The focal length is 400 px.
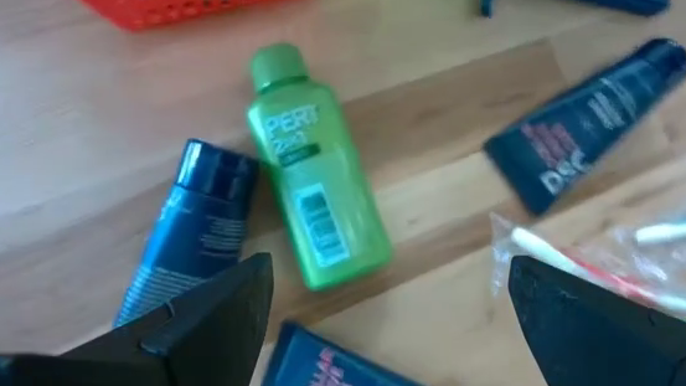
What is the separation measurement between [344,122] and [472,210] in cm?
7.5

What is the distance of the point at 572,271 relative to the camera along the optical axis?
0.612 ft

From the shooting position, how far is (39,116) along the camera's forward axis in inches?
6.17

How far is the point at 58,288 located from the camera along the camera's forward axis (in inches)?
5.95

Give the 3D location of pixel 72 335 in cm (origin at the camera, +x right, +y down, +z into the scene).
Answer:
(-10.1, 5.4, 15.0)

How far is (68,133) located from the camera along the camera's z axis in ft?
0.519

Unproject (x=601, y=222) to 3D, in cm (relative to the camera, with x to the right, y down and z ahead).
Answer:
(13.4, 1.5, 20.3)

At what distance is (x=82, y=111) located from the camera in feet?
0.525

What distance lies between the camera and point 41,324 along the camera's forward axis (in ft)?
0.488

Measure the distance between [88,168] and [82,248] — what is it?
31 millimetres

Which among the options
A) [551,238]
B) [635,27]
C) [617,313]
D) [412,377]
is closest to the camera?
[617,313]

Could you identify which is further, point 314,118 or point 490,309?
point 490,309

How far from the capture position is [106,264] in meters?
0.156

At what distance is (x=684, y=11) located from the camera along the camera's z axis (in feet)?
0.755

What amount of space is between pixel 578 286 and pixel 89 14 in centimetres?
19.5

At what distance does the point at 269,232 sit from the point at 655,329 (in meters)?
0.134

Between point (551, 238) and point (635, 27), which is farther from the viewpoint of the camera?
point (635, 27)

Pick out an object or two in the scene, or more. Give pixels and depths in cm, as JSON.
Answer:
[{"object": "green mini bottle", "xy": [315, 165], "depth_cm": 15.2}, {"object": "navy tube", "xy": [588, 125], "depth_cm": 18.9}]
